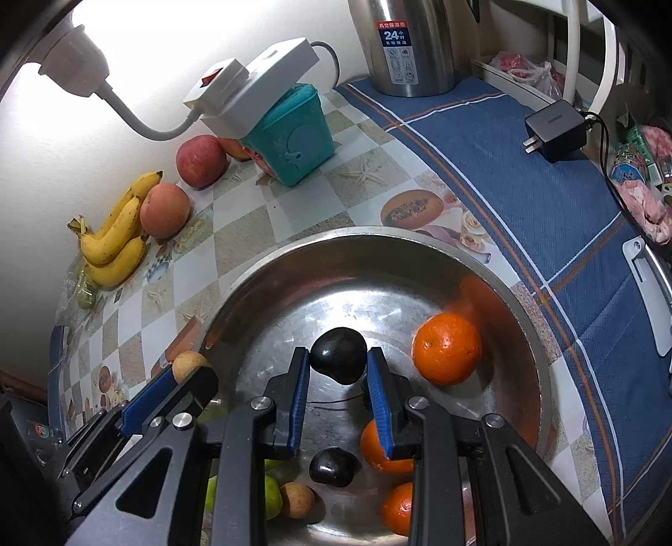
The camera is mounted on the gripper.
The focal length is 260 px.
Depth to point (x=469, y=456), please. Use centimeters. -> 6.3 cm.
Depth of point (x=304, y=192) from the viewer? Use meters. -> 0.236 m.
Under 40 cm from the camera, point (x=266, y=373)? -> Yes.
